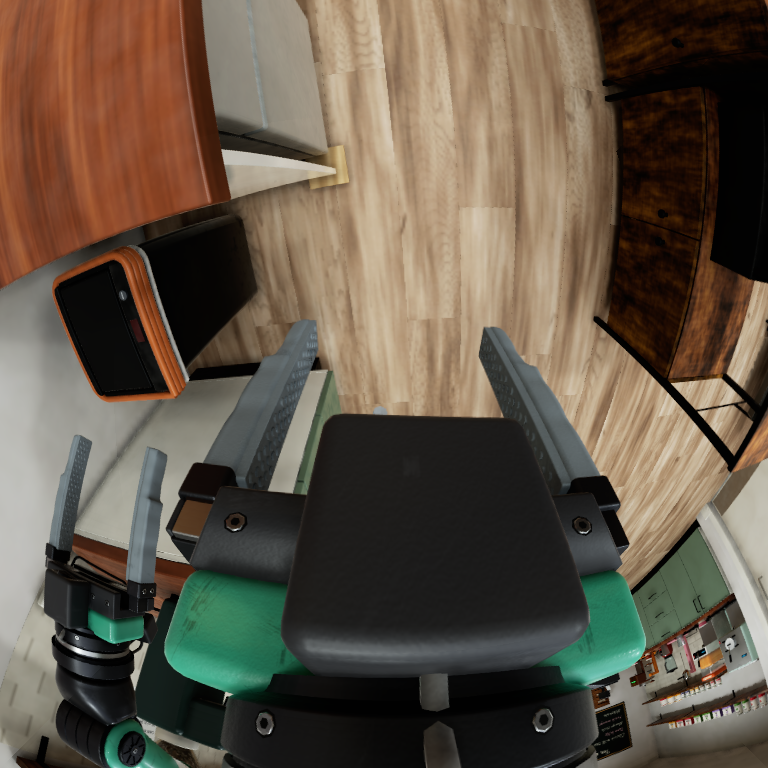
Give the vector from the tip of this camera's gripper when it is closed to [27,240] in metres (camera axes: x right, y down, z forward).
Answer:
(-0.355, -0.117, 0.016)

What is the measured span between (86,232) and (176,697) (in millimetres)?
798

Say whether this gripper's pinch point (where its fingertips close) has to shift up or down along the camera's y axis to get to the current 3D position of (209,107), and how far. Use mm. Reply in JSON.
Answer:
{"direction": "up", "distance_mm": 176}

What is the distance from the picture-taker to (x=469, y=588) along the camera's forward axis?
1.12 inches

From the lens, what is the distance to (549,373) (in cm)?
129.8

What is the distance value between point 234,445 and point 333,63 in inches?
46.06

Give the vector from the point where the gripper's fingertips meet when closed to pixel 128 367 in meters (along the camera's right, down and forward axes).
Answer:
(-0.571, -0.014, 0.445)

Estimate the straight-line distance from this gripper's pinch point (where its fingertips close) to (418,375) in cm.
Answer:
115.9

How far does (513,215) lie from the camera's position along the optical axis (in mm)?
972

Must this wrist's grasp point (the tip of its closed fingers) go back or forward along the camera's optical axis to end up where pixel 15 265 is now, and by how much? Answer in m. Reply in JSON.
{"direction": "forward", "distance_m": 0.027}

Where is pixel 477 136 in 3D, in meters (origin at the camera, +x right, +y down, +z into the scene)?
(0.286, -0.758, 0.837)

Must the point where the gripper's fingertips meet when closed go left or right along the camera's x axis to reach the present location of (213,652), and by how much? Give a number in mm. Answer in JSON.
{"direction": "left", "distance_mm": 33}

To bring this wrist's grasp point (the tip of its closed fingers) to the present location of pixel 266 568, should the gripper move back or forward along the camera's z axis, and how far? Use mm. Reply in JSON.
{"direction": "back", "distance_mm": 117}

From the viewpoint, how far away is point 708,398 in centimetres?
135.0

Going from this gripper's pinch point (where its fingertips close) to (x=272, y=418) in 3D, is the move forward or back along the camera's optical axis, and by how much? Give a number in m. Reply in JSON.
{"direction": "back", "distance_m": 0.065}

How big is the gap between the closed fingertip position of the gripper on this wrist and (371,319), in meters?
1.050

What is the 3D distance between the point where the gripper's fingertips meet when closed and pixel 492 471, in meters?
0.130

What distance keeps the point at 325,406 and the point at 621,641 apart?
103.2 cm

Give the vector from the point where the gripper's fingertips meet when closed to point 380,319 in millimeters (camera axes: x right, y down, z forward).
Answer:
(-20, -204, 1028)

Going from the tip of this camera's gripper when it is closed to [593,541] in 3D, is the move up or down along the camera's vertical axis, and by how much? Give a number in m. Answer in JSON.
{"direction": "down", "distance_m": 0.053}
